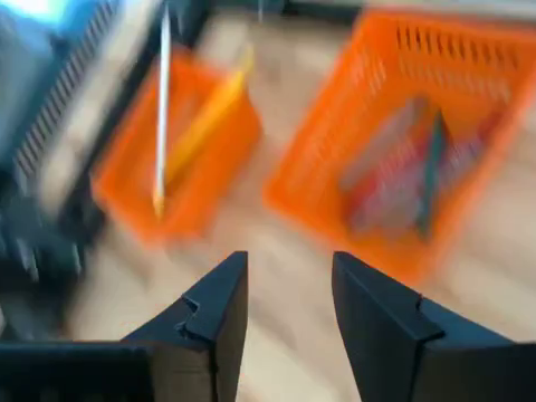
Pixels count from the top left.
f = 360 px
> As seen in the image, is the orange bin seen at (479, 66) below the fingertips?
No.
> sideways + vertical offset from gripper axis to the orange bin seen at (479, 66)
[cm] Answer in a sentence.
It's 13 cm to the right and 6 cm up in the gripper's frame.
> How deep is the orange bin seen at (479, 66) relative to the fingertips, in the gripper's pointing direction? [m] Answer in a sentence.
Moving straight along its axis, the tool tip reaches the level of the orange bin seen at (479, 66) after 0.14 m.
